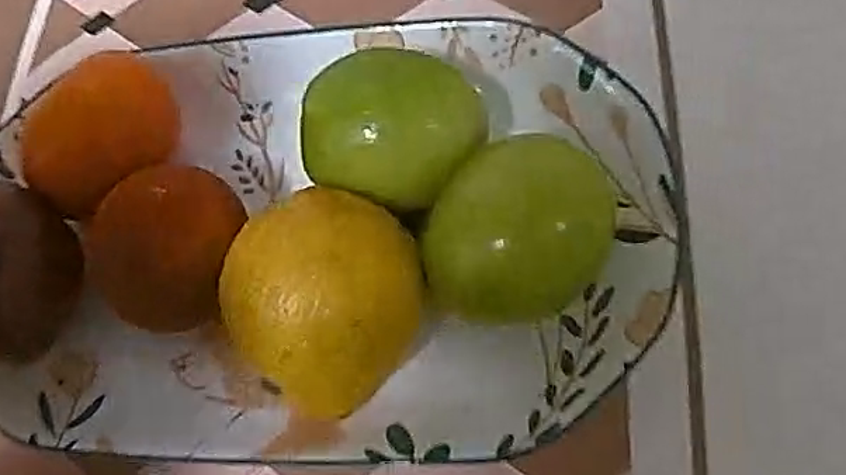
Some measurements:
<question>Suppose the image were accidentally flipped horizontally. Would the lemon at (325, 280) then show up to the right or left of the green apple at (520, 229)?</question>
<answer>Right.</answer>
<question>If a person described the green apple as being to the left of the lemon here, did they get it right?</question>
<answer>No.</answer>
